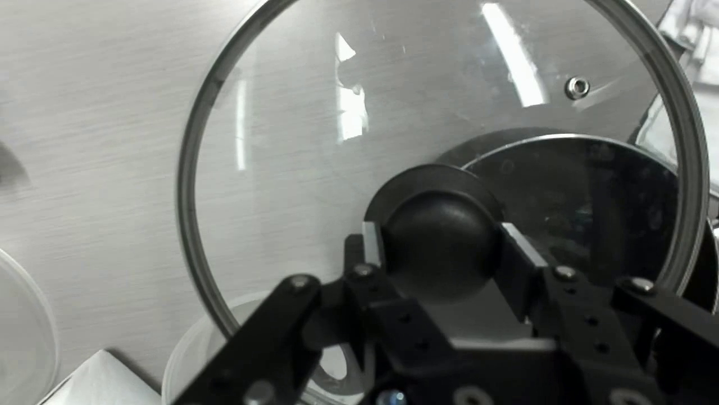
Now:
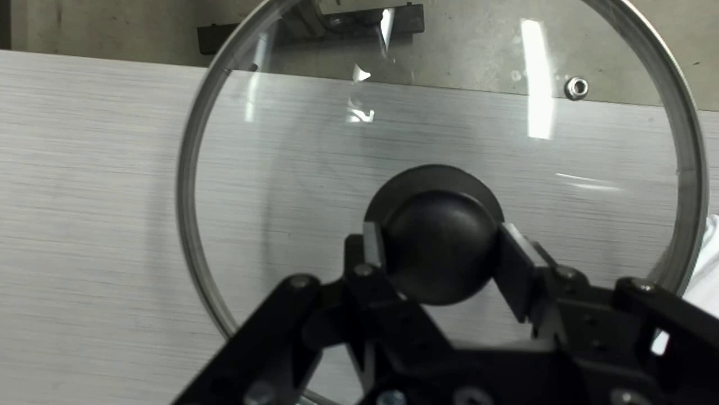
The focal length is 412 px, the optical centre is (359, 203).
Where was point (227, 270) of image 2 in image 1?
[352, 33]
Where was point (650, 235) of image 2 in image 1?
out of view
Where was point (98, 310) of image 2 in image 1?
[259, 101]
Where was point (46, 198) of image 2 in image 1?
[192, 17]
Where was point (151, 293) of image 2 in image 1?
[297, 73]
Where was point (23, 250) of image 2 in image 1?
[187, 68]
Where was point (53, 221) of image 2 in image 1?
[202, 36]
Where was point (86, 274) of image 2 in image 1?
[241, 73]
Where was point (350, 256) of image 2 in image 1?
on the gripper
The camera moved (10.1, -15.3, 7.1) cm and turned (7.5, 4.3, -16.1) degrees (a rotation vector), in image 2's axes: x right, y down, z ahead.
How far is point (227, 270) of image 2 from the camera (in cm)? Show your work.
In image 1: (352, 33)
Lens distortion: small
Without the rotation = (352, 33) rotated by (-7.5, -4.3, 16.1) degrees = (360, 93)
Parallax in y = 93 − 270 = -177 px
Pixels from centre = 93 − 203 = -110 px
Depth = (focal length × move down − pixels from centre × move ahead) ÷ parallax = (412 × (-15.3) − (-110) × 7.1) ÷ (-177) = (-6303.6 − (-781)) ÷ (-177) = -5522.6 ÷ (-177) = 31.2 cm
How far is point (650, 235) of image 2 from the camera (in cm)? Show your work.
In image 1: out of view, so can't triangulate
Depth ≈ 29.6 cm
